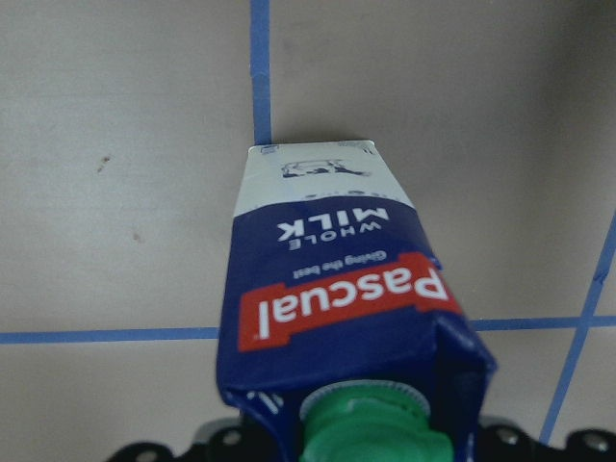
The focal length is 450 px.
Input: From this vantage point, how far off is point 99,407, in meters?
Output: Roughly 0.349 m
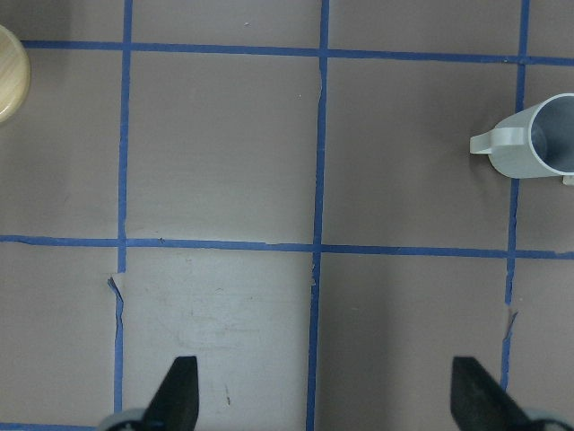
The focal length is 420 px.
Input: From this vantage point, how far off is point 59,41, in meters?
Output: Roughly 0.512 m
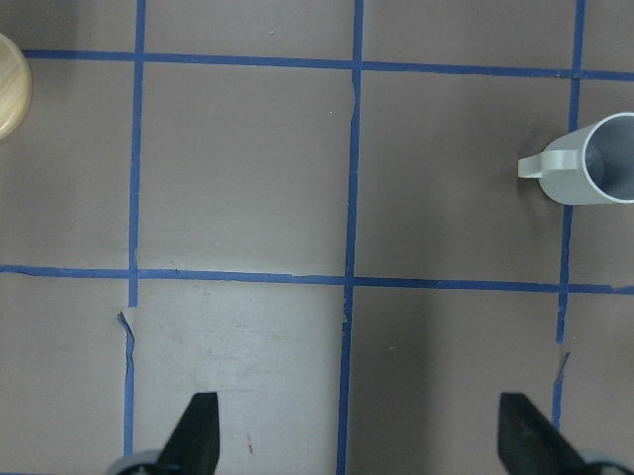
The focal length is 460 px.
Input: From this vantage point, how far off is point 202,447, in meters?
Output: Roughly 0.127 m
